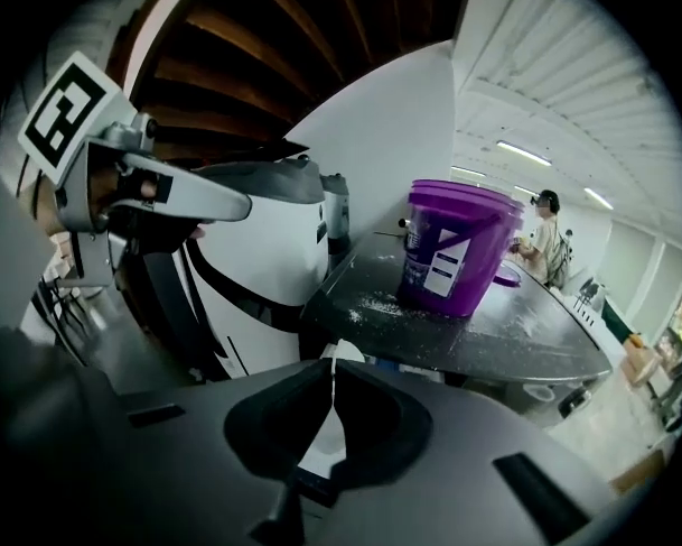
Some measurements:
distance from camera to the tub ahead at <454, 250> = 17.6 cm.
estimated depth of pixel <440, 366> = 14.3 cm.
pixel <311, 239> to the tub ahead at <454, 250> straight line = 37.5 cm.
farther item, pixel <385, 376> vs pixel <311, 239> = Pixel <311, 239>.
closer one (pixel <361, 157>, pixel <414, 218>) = Pixel <414, 218>.
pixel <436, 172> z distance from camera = 118.8 cm.
